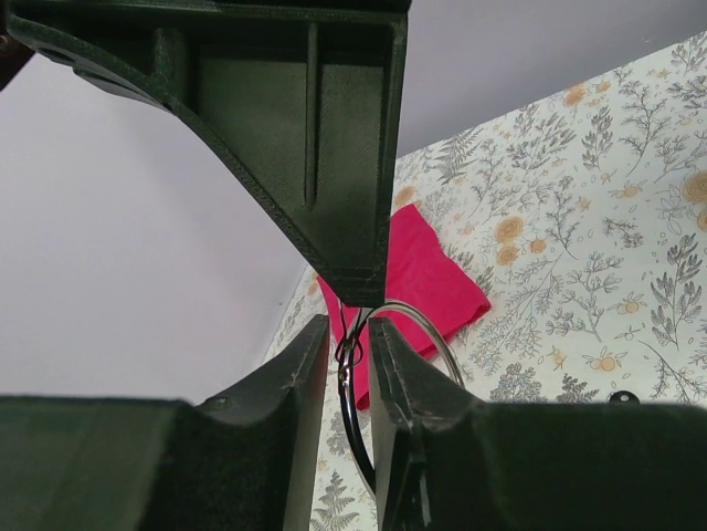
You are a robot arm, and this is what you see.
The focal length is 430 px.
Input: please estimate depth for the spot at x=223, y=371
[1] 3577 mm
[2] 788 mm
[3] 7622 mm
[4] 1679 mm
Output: 2
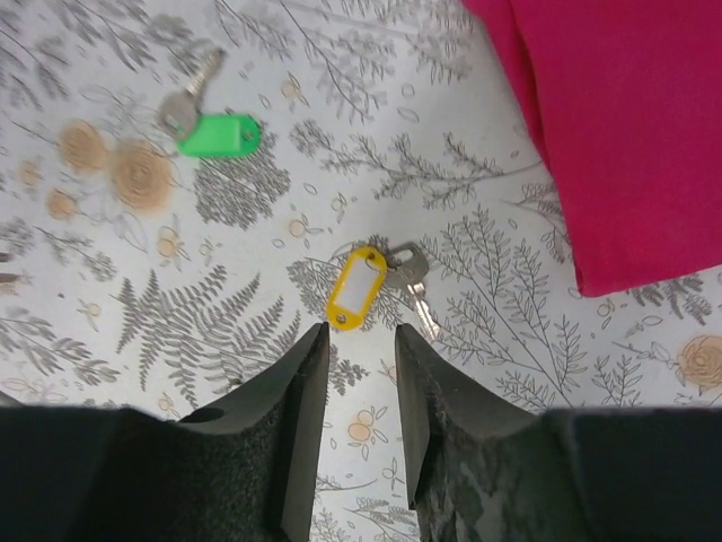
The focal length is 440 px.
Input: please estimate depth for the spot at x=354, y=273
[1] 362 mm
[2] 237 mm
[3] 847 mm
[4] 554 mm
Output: 2
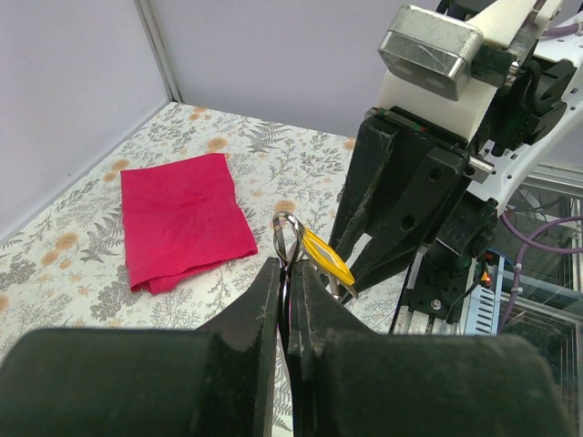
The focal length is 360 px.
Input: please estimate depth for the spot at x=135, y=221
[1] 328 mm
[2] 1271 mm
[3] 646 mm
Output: 3
